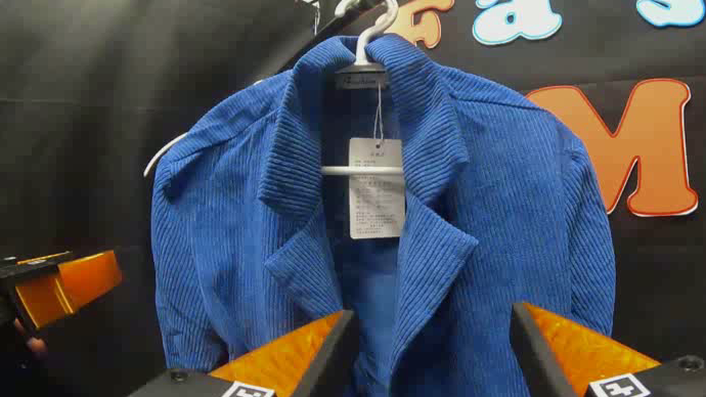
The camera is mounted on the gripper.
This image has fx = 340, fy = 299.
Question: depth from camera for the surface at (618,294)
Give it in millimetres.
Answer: The surface at (618,294) sits about 477 millimetres away.

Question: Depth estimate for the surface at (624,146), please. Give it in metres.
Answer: Roughly 0.474 metres from the viewpoint.

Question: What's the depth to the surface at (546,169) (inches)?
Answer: 8.2 inches or so.

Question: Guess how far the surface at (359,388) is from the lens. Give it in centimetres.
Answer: 31.2 centimetres.

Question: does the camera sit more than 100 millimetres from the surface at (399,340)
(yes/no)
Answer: yes

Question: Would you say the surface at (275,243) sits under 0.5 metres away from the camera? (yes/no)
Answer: yes

